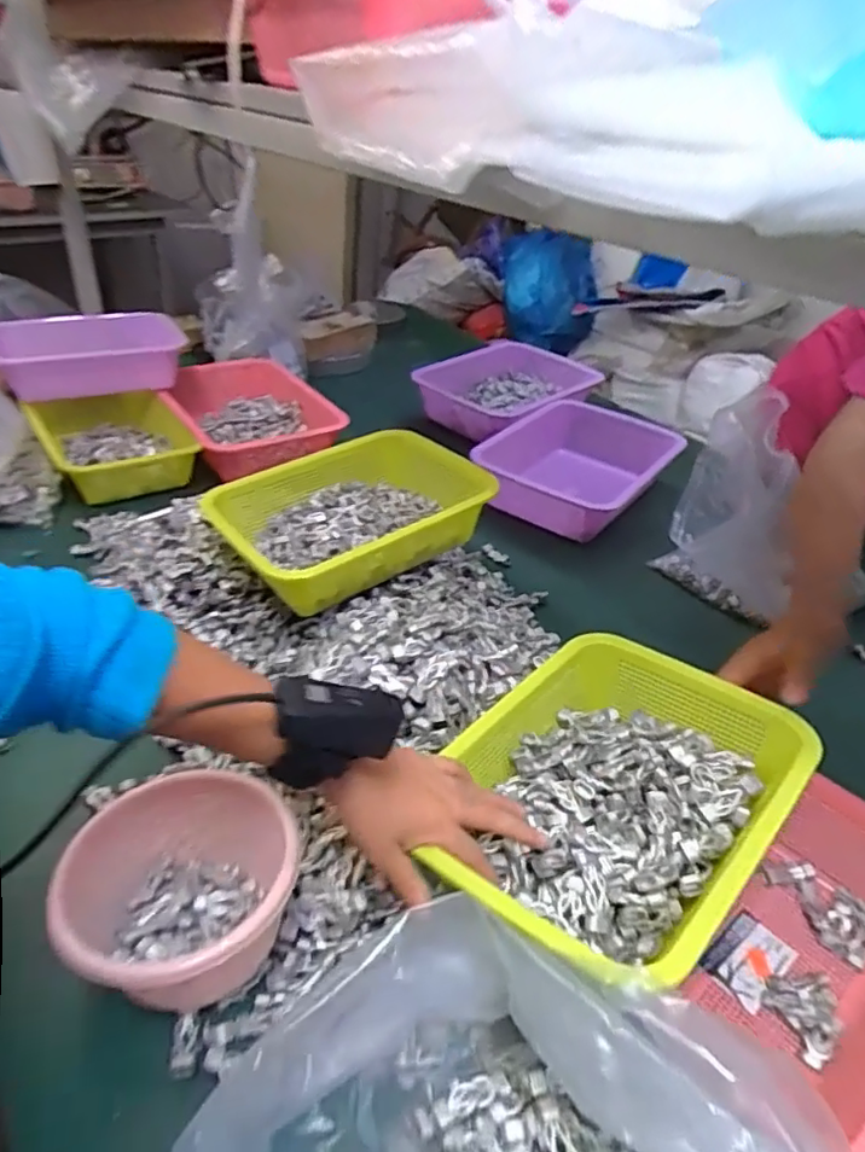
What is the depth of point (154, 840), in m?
0.418
